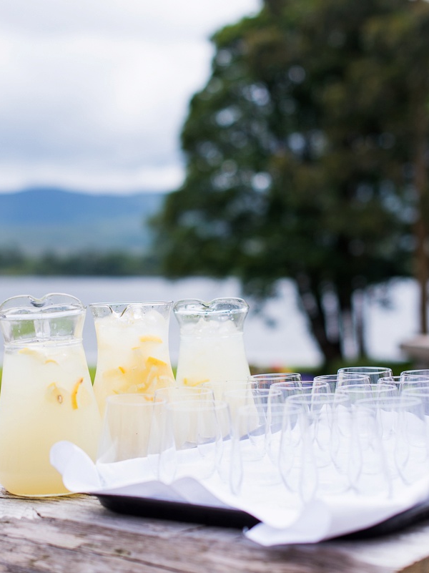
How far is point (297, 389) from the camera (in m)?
1.19
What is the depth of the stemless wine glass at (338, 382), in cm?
131.8
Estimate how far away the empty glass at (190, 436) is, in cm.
108.6
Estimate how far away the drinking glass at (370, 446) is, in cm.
103.2
